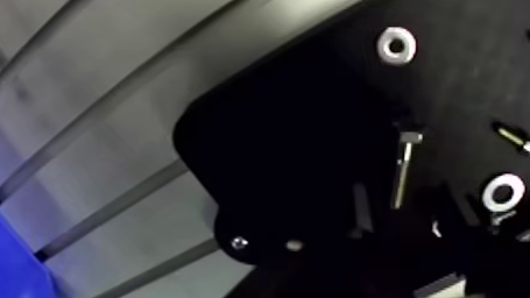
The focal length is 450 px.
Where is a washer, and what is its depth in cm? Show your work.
Location: (508, 179)
Edge pixels: (487, 209), (519, 177)
Size in pixels = sqrt((519 - 487)**2 + (209 - 177)**2) = 45 px
True size ~ 2.4 cm
Distance = focal length * true size / size in pixels = 450 * 2.4 / 45 = 24.0 cm
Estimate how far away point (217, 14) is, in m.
0.193
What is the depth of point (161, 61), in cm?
20.1
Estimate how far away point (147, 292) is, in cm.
26.7
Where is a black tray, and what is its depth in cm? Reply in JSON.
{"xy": [284, 135], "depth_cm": 21.4}
